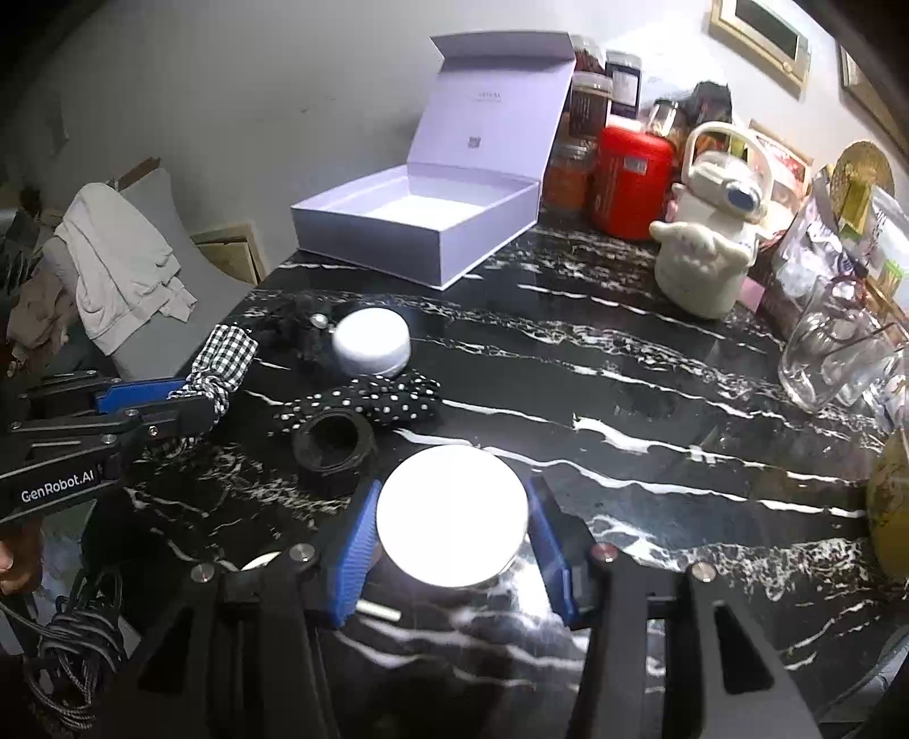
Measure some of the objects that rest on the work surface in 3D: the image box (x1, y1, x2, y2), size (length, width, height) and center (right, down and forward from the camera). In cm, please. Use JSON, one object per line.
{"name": "black polka dot fabric", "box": [274, 370, 441, 433], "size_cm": [9.5, 2.6, 2.7], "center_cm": [-5.5, 2.4, 19.4]}

